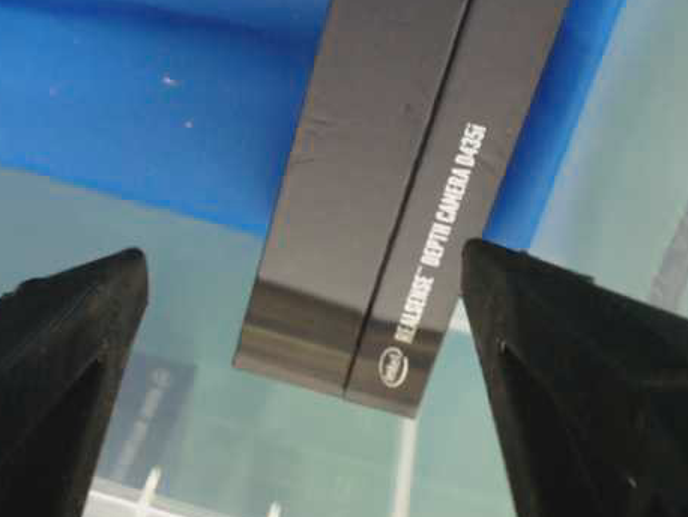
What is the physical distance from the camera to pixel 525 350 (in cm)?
13.2

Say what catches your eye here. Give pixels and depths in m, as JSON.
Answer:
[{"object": "box", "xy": [427, 134], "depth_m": 0.235}]

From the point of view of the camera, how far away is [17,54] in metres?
0.327

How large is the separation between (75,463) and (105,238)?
245mm

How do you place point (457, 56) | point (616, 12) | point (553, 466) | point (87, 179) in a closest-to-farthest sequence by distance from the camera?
point (553, 466) < point (457, 56) < point (616, 12) < point (87, 179)

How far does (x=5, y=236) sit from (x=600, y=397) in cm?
30.9

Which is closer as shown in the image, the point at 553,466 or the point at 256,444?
the point at 553,466

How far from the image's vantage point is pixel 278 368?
261 mm

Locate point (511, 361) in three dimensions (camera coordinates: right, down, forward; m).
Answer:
(0.024, 0.015, 0.139)

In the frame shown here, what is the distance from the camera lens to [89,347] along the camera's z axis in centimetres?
13.4

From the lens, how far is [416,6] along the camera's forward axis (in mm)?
223

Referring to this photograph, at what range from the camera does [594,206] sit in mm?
301

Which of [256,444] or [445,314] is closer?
[445,314]

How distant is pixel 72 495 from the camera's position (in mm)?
129

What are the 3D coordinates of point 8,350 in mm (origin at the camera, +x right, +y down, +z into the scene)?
(-37, 10, 106)

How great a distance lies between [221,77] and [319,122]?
0.097 m

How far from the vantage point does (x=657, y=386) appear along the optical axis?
96 millimetres

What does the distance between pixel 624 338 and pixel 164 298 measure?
11.26 inches
